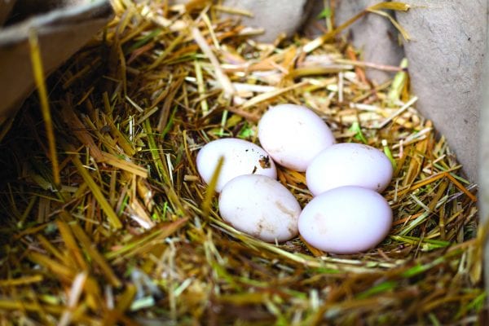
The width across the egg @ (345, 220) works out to 1.6 inches.
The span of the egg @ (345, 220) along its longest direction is 2.2 inches.
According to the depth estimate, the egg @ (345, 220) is 19.5 inches from the camera.
